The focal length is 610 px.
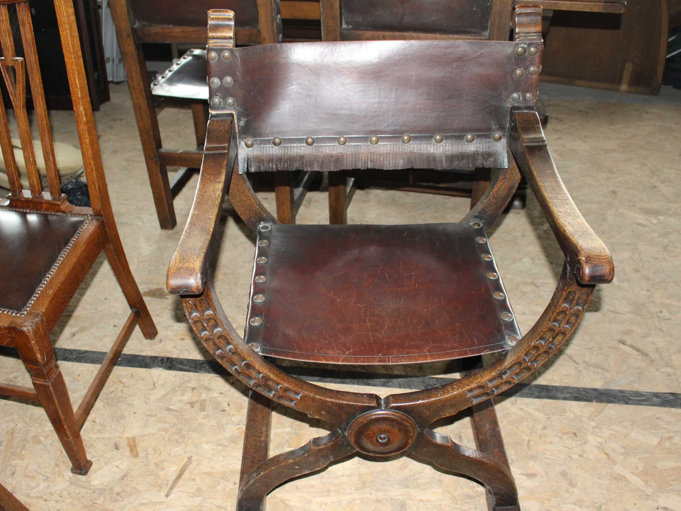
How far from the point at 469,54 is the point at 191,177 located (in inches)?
71.4

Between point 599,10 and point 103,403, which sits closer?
point 103,403

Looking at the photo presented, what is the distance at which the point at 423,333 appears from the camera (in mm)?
1284

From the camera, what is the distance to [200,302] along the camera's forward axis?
3.69 ft

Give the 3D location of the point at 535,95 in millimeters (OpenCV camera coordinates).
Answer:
(444, -365, 1395)

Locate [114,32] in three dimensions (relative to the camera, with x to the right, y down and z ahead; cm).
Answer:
(-139, -136, 370)

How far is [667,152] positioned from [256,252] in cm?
244

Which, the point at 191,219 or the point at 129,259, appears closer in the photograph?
the point at 191,219

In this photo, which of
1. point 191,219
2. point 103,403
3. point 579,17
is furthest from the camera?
point 579,17

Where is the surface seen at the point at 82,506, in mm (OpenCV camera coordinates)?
(-658, 640, 1532)

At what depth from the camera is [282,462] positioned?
139 centimetres

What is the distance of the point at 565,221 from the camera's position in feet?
3.78

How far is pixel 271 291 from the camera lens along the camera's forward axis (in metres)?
1.39

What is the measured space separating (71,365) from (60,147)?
126 centimetres

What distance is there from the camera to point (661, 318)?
2086 mm

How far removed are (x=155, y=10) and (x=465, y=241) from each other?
1281 mm

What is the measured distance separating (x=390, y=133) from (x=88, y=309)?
131 centimetres

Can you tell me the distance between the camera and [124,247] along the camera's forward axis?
8.05 ft

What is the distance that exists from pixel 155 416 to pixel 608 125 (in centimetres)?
277

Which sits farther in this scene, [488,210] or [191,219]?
[488,210]

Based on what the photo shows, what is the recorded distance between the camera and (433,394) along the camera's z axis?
125 centimetres

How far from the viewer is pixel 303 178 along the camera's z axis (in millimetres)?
2648

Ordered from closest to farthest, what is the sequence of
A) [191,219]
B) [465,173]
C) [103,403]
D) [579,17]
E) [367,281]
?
[191,219] < [367,281] < [103,403] < [465,173] < [579,17]
